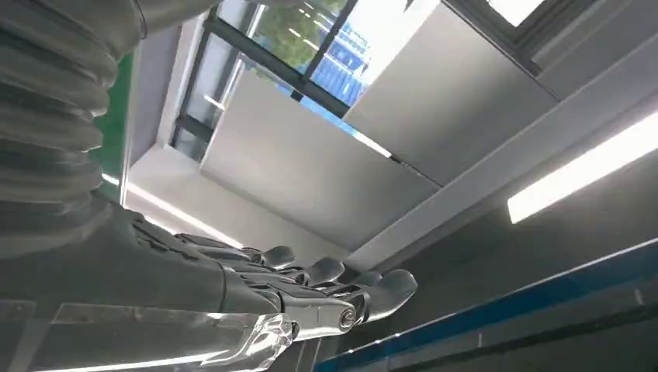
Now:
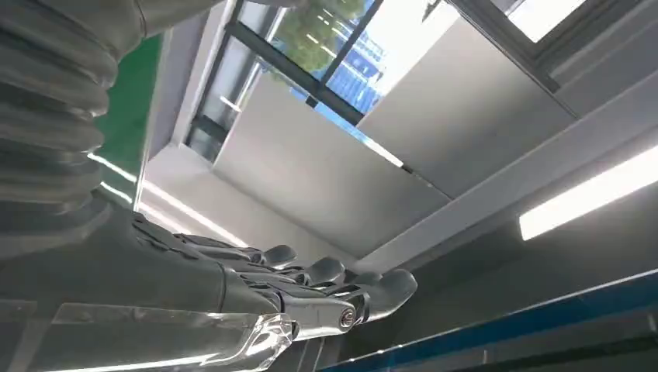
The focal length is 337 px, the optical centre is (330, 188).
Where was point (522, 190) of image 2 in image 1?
[510, 174]
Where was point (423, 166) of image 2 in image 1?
[411, 155]
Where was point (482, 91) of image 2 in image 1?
[466, 77]
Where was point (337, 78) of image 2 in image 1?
[321, 72]
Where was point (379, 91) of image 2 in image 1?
[365, 82]
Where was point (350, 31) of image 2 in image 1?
[331, 23]
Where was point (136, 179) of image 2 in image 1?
[118, 182]
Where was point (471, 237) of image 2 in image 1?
[462, 223]
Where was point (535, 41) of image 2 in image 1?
[515, 25]
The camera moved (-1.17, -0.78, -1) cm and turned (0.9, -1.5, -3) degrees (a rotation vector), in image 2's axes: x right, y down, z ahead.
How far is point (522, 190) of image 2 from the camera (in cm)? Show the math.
Match in image 1: (510, 174)
Lens distortion: small
Without the rotation = (510, 174) rotated by (-0.9, 1.5, 3) degrees = (522, 189)
Shift in y = 189 − 190 = -1 px, too small to triangulate
Depth ≈ 300.4 cm
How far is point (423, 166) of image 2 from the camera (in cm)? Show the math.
Match in image 1: (411, 155)
Lens distortion: small
Without the rotation = (411, 155) rotated by (-0.9, 1.5, 3) degrees = (422, 165)
Shift in x = 422 − 423 = -1 px, too small to triangulate
Depth ≈ 330.2 cm
